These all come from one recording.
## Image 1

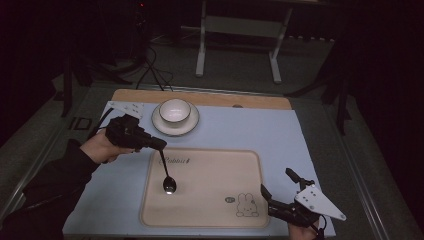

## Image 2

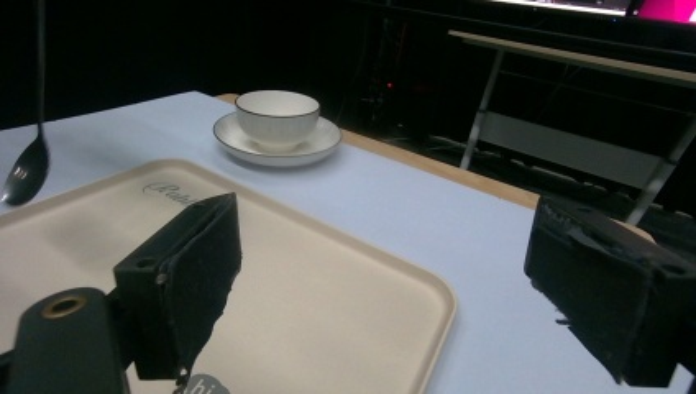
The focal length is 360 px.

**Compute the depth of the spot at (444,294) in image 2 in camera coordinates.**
30.6 centimetres

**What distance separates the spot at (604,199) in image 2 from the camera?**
185.9 centimetres

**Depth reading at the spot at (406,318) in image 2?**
28.5 centimetres

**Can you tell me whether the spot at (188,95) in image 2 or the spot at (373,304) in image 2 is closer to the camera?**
The spot at (373,304) in image 2

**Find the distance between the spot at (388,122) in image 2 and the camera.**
220.4 centimetres

